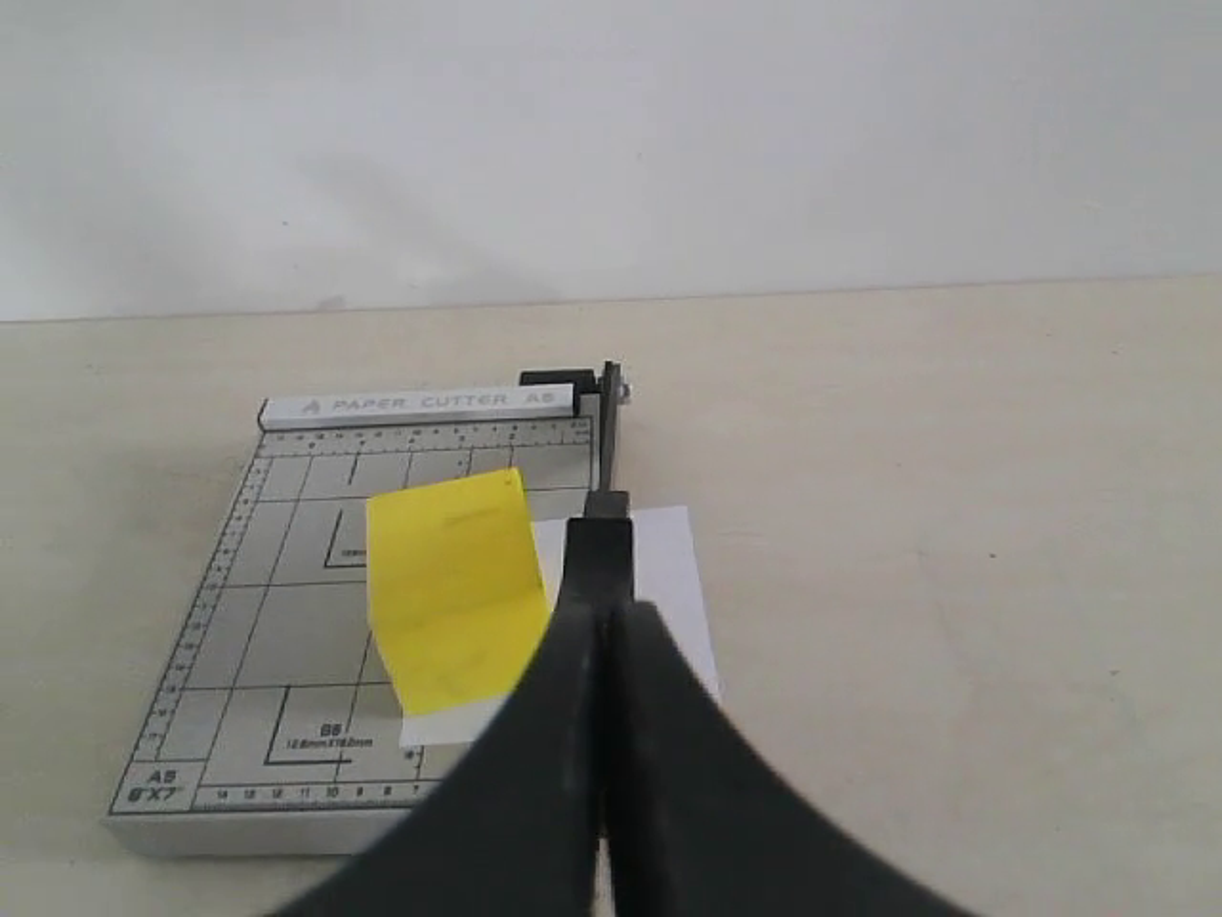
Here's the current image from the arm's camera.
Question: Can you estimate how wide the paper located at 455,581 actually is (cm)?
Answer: It's about 6 cm across.

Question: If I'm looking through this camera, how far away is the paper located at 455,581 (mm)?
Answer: About 329 mm from the camera.

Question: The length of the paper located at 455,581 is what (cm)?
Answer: Looks like 8 cm.

